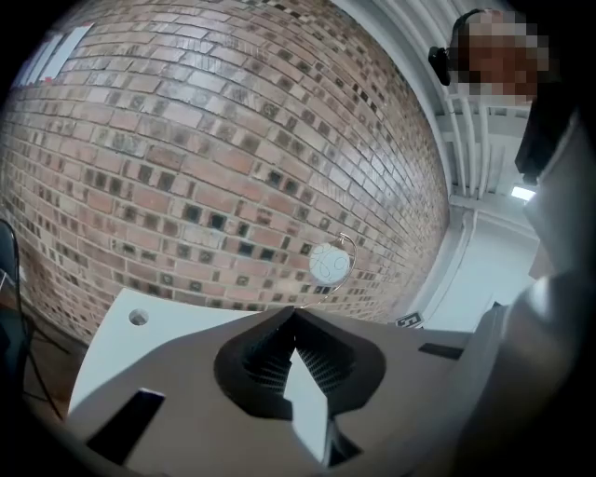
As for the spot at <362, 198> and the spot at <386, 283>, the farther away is the spot at <386, 283>.
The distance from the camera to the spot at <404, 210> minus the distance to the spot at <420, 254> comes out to -50.7 centimetres.
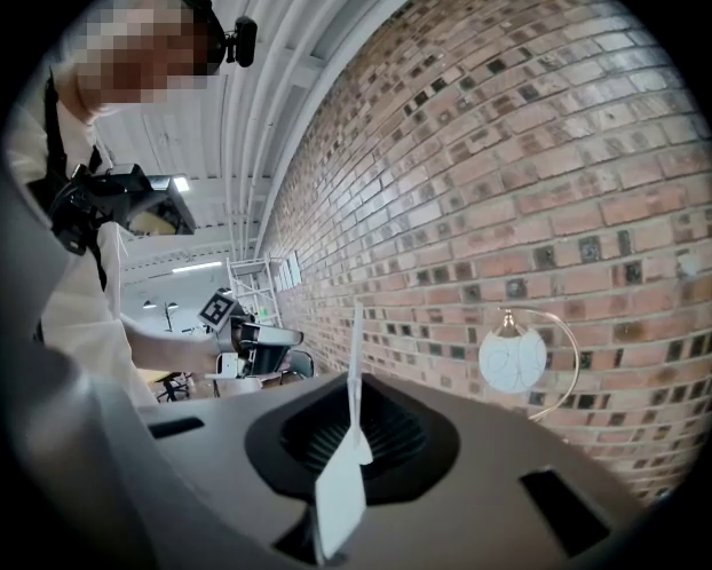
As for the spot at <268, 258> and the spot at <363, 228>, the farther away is the spot at <268, 258>.
